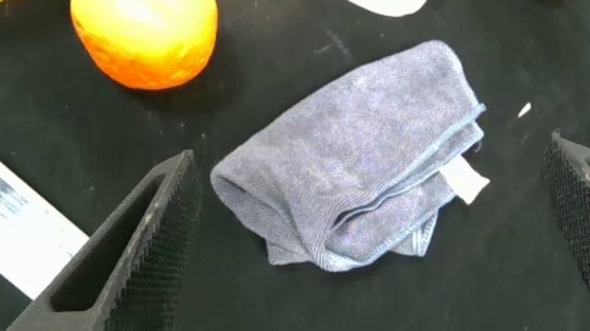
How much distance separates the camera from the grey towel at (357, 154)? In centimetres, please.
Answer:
Approx. 28.3 cm
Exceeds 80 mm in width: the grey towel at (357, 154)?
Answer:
Yes
